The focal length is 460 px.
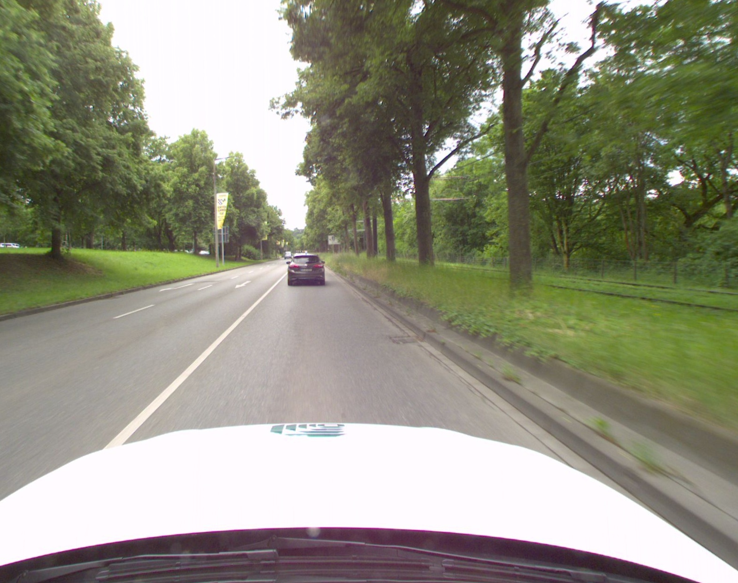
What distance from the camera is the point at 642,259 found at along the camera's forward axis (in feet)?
92.1

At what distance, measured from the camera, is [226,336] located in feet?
27.0

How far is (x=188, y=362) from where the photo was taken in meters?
6.21

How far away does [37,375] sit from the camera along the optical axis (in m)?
5.41

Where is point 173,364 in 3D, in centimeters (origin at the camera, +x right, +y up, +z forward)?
(-272, -101, 605)

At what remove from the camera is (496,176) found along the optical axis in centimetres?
3960

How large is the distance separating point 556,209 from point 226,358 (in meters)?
31.5

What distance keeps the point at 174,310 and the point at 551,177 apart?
29.6m

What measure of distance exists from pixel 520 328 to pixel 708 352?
8.24 ft

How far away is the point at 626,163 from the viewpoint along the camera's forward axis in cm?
2763

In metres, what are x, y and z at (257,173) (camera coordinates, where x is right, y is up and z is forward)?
(-17.60, 18.01, 67.77)

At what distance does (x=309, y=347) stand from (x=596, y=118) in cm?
564

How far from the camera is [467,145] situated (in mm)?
15955

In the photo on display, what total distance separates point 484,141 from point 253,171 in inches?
2323

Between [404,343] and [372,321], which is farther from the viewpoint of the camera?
[372,321]

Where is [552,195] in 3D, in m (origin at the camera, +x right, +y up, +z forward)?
(12.07, 6.48, 32.55)

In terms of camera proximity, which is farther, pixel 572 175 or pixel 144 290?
pixel 572 175

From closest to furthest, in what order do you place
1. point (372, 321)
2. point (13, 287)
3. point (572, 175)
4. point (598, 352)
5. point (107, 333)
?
1. point (598, 352)
2. point (107, 333)
3. point (372, 321)
4. point (13, 287)
5. point (572, 175)

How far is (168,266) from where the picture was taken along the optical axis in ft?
118

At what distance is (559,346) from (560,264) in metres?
33.5

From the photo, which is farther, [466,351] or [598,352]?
[466,351]

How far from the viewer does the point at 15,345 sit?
731cm

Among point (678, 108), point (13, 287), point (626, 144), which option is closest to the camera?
point (678, 108)
